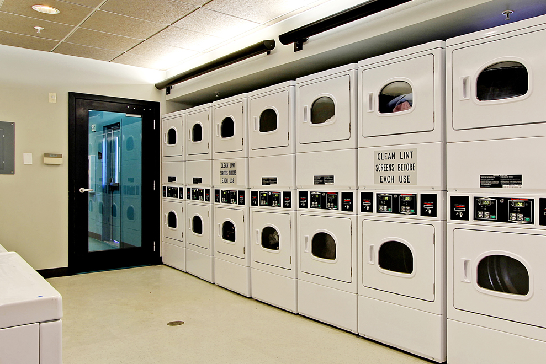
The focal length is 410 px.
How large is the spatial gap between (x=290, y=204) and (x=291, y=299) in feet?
2.86

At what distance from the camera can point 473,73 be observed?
2565mm

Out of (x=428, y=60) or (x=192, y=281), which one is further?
(x=192, y=281)

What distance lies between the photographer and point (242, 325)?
3468 mm

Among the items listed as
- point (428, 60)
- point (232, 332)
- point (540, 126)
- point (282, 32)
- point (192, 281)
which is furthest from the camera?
point (192, 281)

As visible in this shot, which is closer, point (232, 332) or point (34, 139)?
point (232, 332)

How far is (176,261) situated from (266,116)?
8.51 ft

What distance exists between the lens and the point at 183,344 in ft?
10.0

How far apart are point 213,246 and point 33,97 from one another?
2.90 metres

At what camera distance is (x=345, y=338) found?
3.17m

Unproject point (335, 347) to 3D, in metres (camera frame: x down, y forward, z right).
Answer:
(1.22, 3.01, 0.46)

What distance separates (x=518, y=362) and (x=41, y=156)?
5236 millimetres

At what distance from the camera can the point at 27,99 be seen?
4971 mm

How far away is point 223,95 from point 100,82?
1.66m

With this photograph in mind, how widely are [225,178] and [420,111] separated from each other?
2405 mm

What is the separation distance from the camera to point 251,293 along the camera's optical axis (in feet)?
13.9

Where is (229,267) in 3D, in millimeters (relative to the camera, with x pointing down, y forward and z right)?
(942, 4508, -477)

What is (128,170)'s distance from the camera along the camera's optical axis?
18.9 feet

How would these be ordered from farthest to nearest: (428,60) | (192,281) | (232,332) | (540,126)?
1. (192,281)
2. (232,332)
3. (428,60)
4. (540,126)

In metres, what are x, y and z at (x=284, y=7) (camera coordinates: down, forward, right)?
(-1.57, 3.69, 0.10)

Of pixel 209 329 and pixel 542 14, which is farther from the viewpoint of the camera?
pixel 209 329

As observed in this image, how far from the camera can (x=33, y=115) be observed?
500 cm

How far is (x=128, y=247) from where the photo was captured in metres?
5.74
